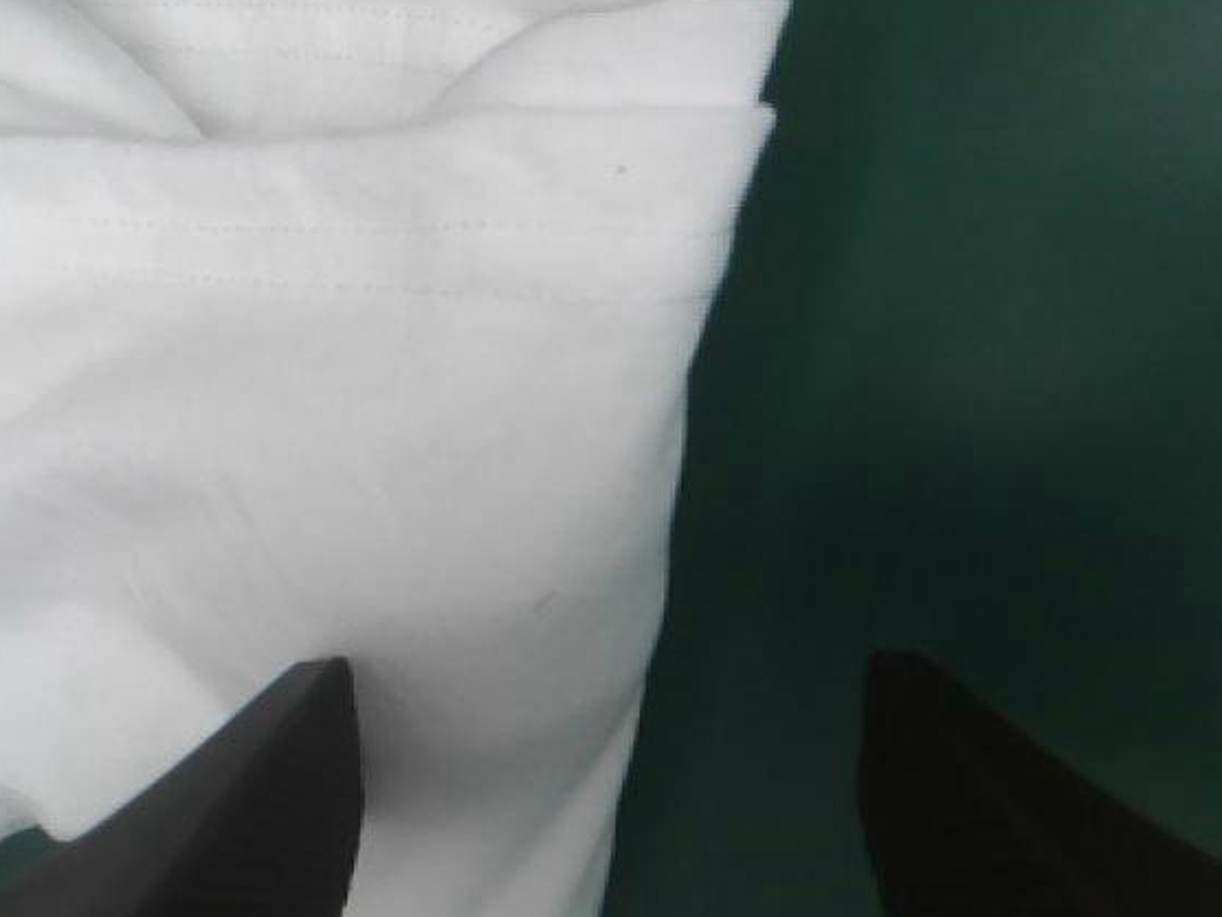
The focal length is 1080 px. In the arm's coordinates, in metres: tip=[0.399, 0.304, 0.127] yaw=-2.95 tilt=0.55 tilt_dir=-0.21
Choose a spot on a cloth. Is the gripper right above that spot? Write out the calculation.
Cloth: at (302, 284)
Going straight down, the gripper lands at: (727, 637)
Offset right in the picture ≈ -0.042 m
Offset up in the picture ≈ 0.049 m
Picture right, in the arm's axes = (cos(yaw), sin(yaw)) = (cos(-2.95), sin(-2.95)) = (-0.982, -0.190)
Picture up, in the arm's axes = (-sin(yaw), cos(yaw)) = (0.190, -0.982)
Move = offset right · picture right + offset up · picture up = -0.042 · (-0.982, -0.190) + 0.049 · (0.190, -0.982) = (0.051, -0.040) m
Target = tip + move = (0.399, 0.304) + (0.051, -0.040) = (0.450, 0.264) m
Distance to move = √(0.051² + (-0.040)²) = 0.065 m
Lined up (within 0.02 m)? 0.065 ≥ 0.02, so no
